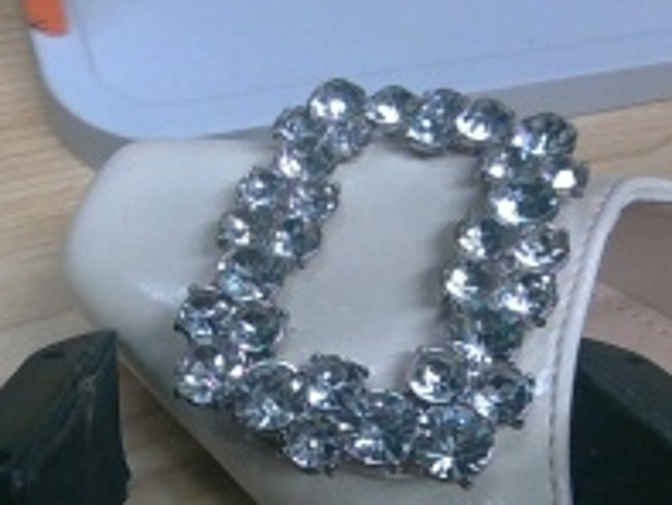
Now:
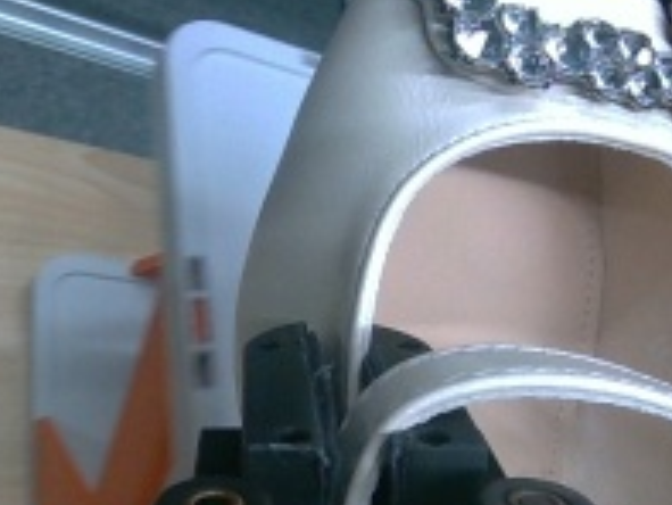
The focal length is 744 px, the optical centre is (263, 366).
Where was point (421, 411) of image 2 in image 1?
moved
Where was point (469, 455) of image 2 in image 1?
on the gripper
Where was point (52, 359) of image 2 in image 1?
out of view
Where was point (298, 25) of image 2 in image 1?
out of view
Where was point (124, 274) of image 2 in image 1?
out of view
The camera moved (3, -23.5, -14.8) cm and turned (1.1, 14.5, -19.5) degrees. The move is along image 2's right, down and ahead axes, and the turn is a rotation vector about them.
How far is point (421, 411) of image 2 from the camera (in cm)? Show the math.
In image 1: it moved, so can't triangulate
Depth ≈ 8.7 cm
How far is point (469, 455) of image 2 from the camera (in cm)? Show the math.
In image 1: it moves with the camera, so can't triangulate
Depth ≈ 8.1 cm
